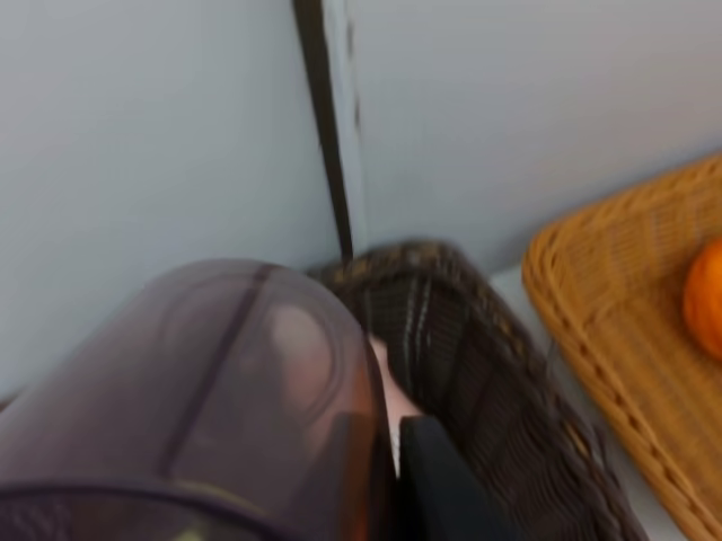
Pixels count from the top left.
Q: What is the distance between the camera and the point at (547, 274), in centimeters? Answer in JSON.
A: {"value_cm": 34.6}
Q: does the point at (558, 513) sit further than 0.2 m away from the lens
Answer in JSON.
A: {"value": true}
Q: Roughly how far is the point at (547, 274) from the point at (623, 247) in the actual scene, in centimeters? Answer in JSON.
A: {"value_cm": 7.1}
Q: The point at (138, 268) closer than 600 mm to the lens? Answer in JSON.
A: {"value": true}
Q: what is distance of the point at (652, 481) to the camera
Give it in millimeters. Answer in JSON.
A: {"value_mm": 277}
